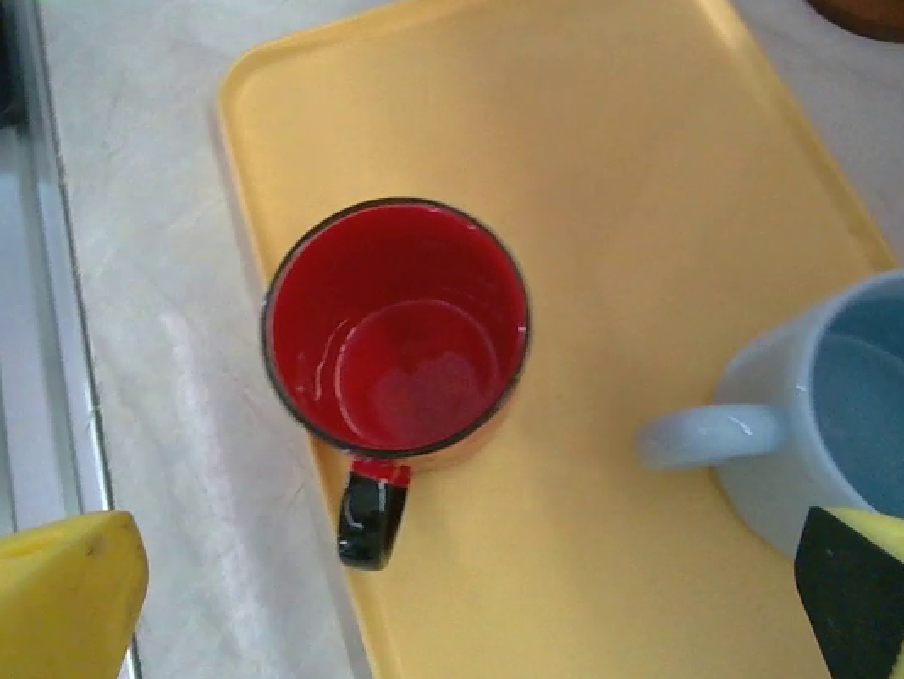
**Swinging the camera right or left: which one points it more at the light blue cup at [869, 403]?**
Right.

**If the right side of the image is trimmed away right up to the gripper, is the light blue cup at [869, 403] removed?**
Yes.

